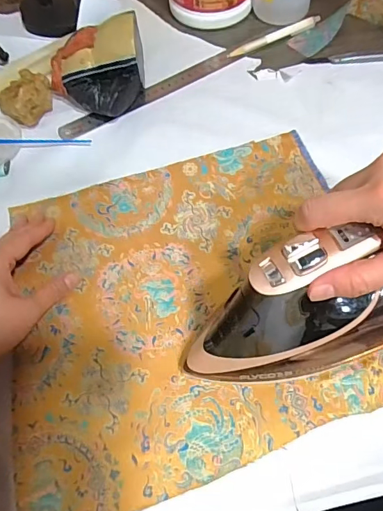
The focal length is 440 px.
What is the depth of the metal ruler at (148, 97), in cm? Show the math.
Edge pixels: (60, 136), (233, 55)
Actual size ≈ 23.2 cm
Size in the image = sqrt((233 - 60)^2 + (136 - 55)^2) = 191 px
Distance = focal length * actual size / size in the image = 440 * 23.2 / 191 = 53.4 cm
